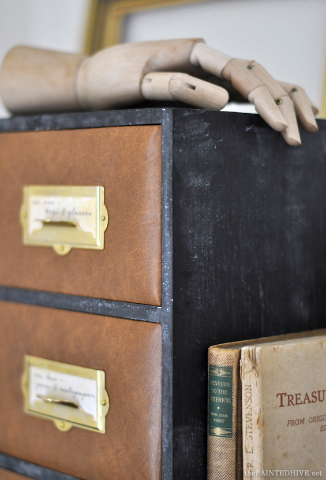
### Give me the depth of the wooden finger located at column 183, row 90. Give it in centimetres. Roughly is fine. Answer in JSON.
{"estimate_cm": 62}

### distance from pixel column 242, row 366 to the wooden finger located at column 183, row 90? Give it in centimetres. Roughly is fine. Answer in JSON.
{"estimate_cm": 22}

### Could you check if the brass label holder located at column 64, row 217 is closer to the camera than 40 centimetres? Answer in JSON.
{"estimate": false}

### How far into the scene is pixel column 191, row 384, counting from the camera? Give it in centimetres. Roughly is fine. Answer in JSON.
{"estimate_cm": 60}

